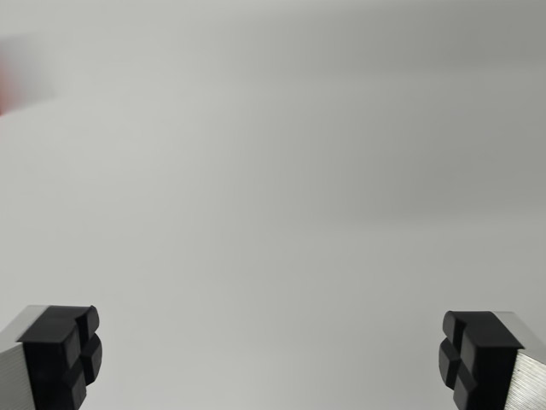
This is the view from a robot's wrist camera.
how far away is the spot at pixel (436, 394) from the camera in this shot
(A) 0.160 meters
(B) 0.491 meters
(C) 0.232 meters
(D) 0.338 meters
B

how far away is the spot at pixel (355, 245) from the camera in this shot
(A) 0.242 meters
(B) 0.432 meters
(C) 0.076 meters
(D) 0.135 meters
B

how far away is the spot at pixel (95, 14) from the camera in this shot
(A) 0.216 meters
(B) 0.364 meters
B

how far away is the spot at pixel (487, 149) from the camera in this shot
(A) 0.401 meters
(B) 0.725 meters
A

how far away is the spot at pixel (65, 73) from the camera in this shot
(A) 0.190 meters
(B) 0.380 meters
B

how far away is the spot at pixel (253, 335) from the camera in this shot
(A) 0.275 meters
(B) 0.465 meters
B

